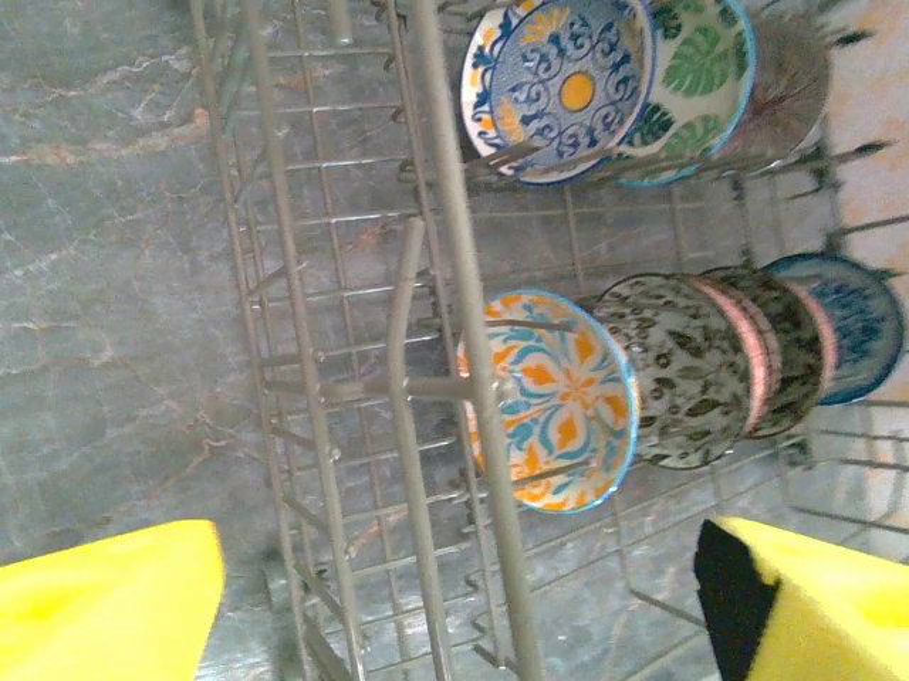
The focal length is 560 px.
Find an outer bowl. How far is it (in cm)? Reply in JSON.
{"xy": [570, 410], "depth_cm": 33.8}
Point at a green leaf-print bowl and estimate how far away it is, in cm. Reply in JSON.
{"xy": [705, 36], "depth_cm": 35.1}
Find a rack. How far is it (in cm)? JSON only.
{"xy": [374, 240], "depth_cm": 34.9}
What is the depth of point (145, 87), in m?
0.292
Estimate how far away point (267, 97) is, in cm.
16.0
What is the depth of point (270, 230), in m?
0.319
